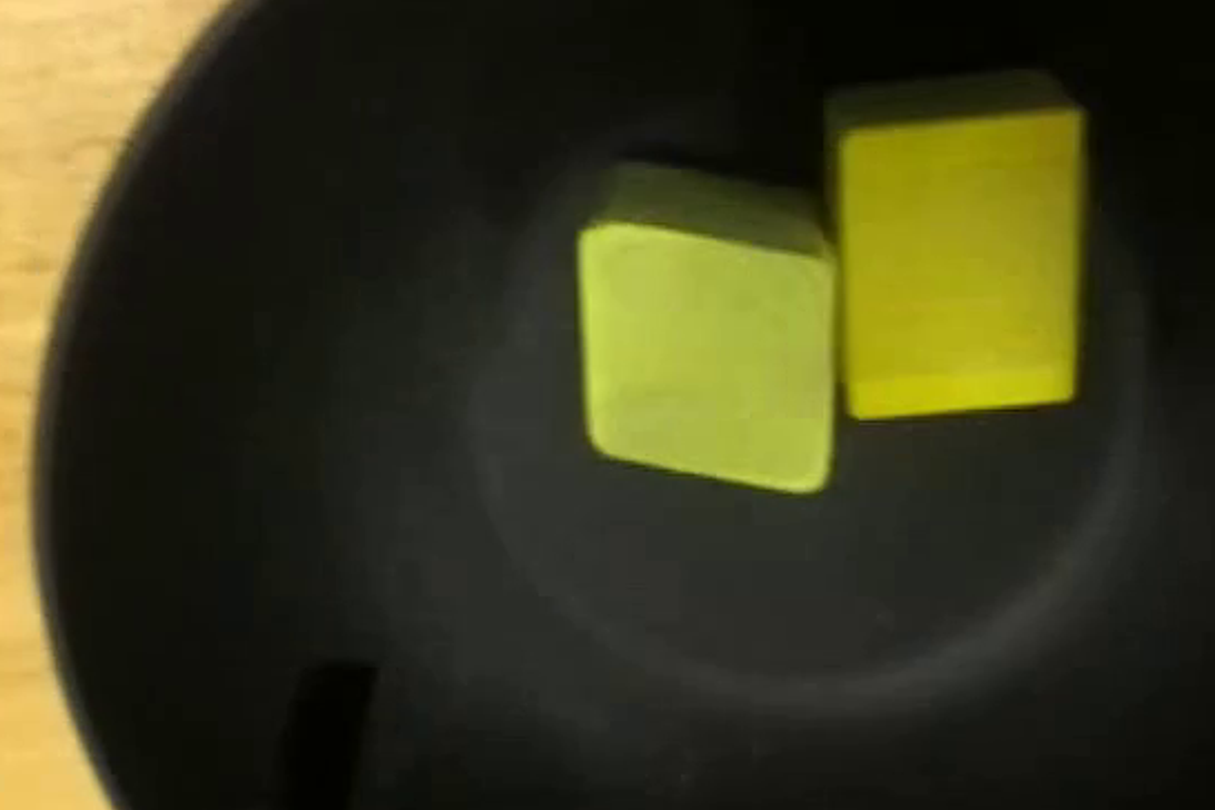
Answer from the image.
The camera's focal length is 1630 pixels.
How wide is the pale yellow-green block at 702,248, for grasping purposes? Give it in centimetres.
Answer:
Close to 2.9 cm.
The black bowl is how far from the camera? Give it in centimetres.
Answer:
About 23.3 cm.
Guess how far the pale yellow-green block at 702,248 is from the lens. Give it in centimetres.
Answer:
Roughly 18.7 cm.
